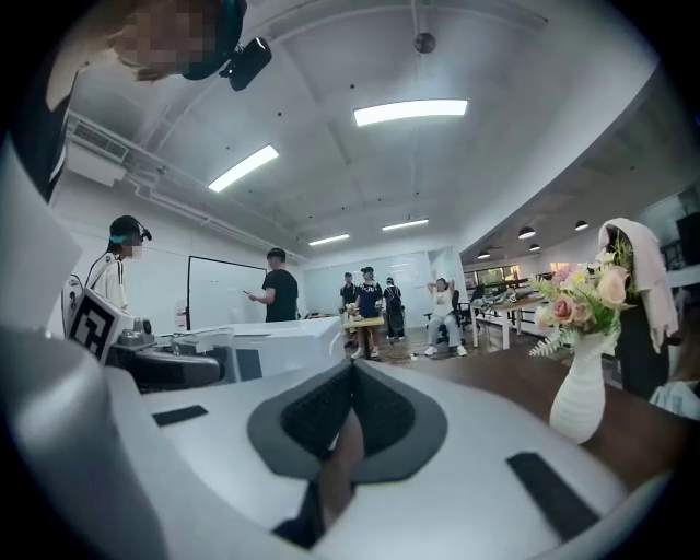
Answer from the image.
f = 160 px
Compared with point (443, 288), is point (310, 293) farther from the camera?
A) No B) Yes

B) Yes

Find the depth of point (229, 185).
A) 1.5 metres B) 2.9 metres

B) 2.9 metres

Compared to point (328, 340), how much farther from the lens is point (399, 335)?
A) 0.9 metres B) 2.4 metres C) 1.5 metres D) 3.9 metres

D) 3.9 metres

